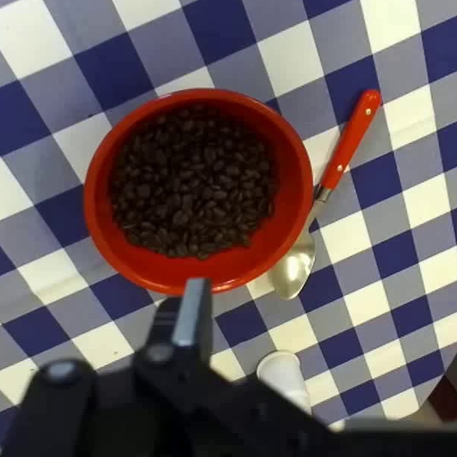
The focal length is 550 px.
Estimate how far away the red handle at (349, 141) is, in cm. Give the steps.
Actual span ~ 8.7 cm
Opposite edges: (326, 187), (375, 90)
Apparent span = sqrt((375 - 326)**2 + (187 - 90)**2) = 109 px
Distance from the camera = focal length * actual span / apparent span = 550 * 8.7 / 109 = 43.9 cm
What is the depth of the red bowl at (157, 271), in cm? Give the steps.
Actual span ~ 16.1 cm
Opposite edges: (85, 191), (312, 191)
Apparent span = 312 - 85 = 227 px
Distance from the camera = focal length * actual span / apparent span = 550 * 16.1 / 227 = 39.0 cm
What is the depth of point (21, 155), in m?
0.40
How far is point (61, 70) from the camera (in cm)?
38.1
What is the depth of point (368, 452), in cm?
8.0
